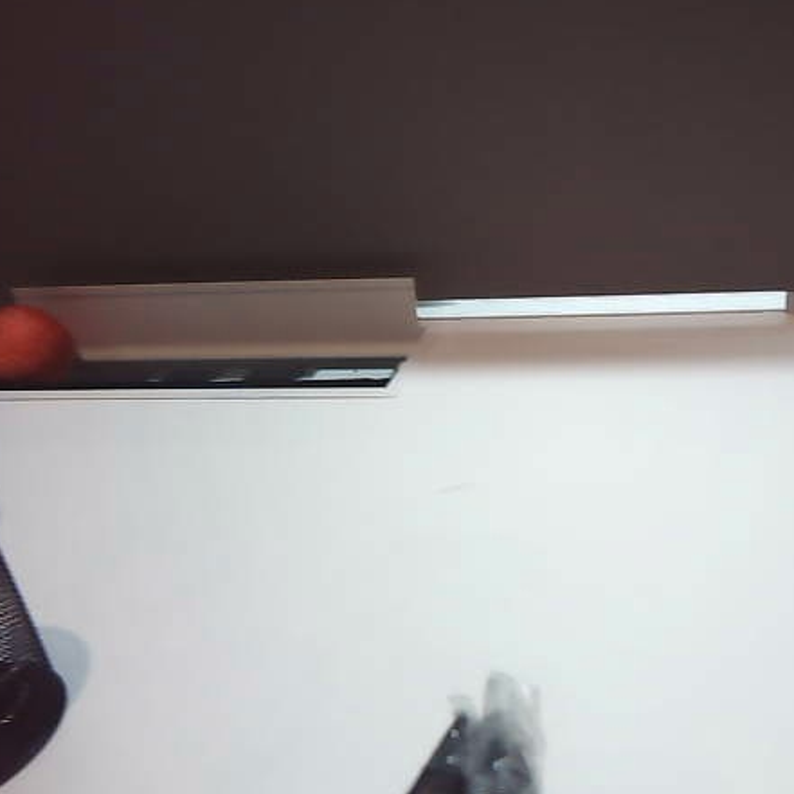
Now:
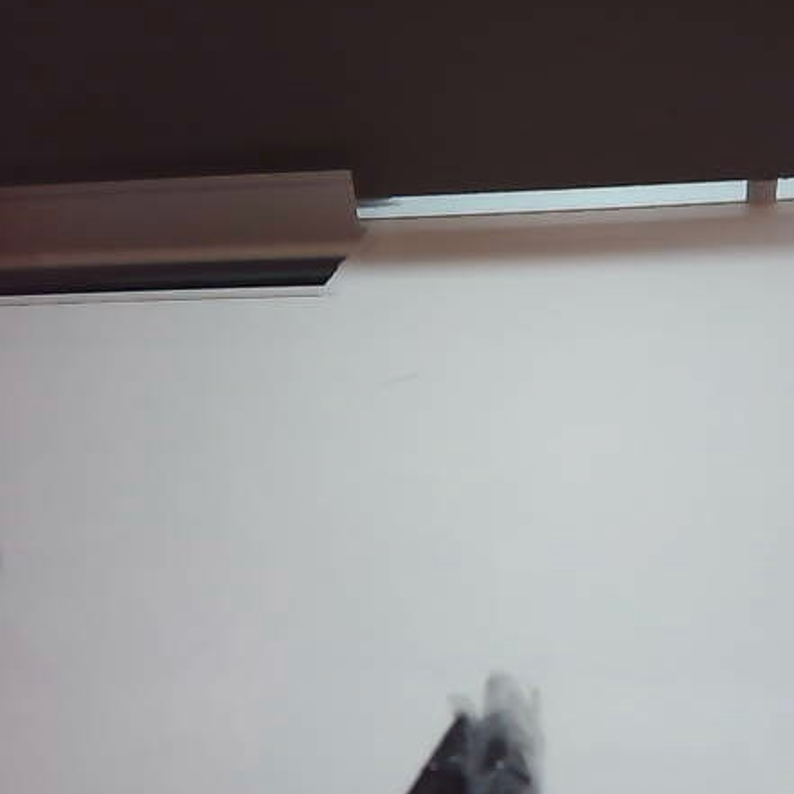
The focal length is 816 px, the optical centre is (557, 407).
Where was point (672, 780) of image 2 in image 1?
out of view
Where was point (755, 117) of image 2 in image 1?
out of view
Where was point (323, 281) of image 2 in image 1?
[386, 383]
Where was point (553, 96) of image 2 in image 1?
[603, 213]
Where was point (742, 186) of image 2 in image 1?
[782, 296]
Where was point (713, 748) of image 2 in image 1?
out of view
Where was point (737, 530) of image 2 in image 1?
[777, 657]
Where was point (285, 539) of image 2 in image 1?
[354, 648]
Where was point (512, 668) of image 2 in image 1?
[566, 791]
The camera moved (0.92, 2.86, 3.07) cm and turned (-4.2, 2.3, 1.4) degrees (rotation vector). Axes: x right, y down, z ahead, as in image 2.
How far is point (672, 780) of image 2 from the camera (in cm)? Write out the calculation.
Match in image 1: out of view, so can't triangulate
Estimated depth ≈ 23.8 cm
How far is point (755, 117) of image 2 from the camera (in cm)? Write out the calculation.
Match in image 1: out of view, so can't triangulate
Estimated depth ≈ 61.5 cm
